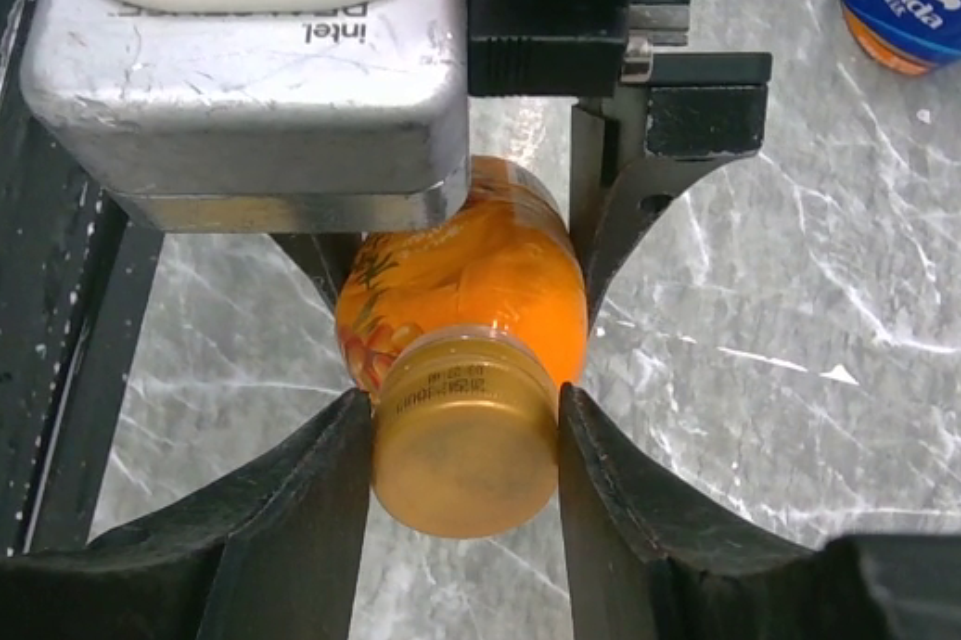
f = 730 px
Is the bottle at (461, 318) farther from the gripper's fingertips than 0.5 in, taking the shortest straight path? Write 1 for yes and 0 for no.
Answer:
1
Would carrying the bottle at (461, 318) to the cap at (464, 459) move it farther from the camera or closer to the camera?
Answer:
closer
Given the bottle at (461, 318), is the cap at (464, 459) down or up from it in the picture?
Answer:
down
